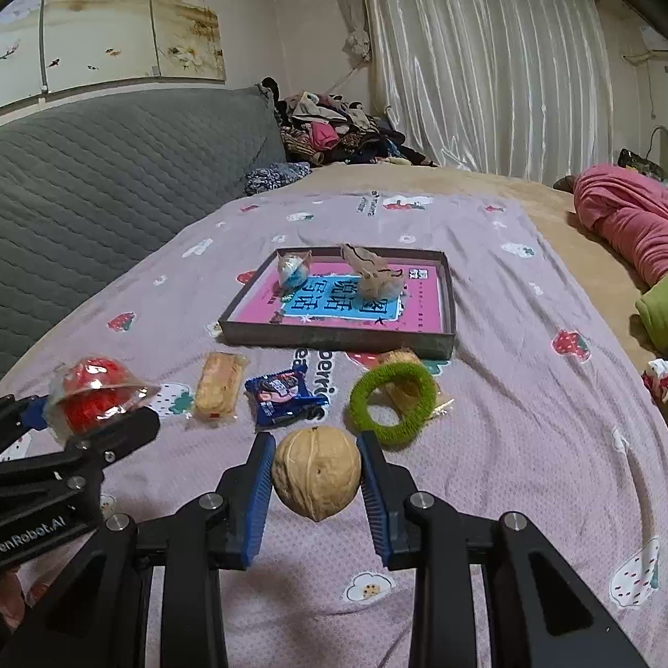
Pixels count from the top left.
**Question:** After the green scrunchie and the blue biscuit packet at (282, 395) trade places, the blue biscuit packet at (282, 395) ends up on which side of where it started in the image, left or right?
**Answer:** Right

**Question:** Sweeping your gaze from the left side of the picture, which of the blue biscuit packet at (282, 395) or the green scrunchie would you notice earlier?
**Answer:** The blue biscuit packet

